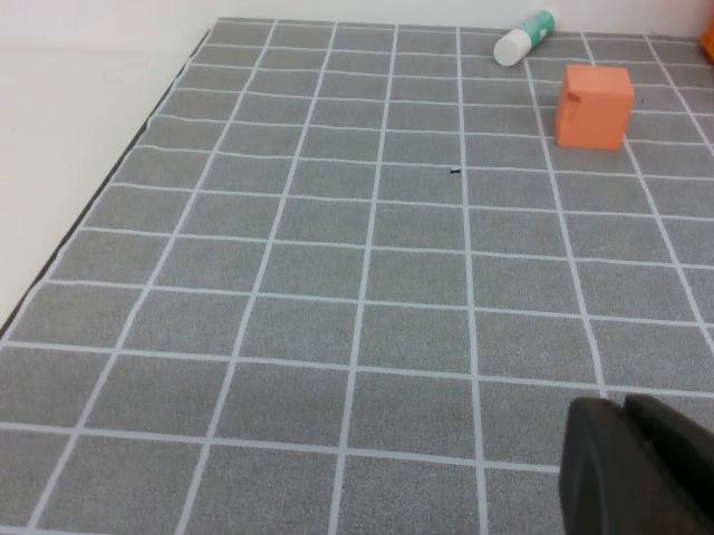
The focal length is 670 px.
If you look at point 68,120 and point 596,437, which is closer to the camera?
point 596,437

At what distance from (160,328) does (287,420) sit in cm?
7.0

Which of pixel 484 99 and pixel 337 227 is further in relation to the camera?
pixel 484 99

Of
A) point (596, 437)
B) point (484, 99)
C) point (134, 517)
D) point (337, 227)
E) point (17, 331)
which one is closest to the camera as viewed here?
point (596, 437)

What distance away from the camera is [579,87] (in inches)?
13.98

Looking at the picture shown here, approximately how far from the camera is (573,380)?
248mm

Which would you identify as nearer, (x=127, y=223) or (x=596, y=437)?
(x=596, y=437)

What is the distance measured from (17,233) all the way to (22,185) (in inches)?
1.74

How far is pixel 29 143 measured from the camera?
1.292 feet

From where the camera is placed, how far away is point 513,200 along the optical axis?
0.33 m

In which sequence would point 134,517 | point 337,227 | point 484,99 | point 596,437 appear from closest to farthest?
point 596,437
point 134,517
point 337,227
point 484,99

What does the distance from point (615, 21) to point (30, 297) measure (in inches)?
16.38

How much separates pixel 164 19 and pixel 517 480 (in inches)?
16.82

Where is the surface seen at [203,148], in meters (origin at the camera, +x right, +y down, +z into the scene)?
(-0.082, -0.070, 0.370)

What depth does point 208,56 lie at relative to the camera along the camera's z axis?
0.46m

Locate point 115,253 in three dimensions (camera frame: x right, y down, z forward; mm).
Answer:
(-106, -10, 302)

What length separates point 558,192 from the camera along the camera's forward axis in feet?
1.11

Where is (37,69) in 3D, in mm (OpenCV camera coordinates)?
(-219, -144, 471)

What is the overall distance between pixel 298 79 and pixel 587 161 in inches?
7.35

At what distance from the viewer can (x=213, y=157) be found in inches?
14.31

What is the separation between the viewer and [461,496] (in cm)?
21.2

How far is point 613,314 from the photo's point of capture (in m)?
0.27

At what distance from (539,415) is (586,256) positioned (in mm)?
96
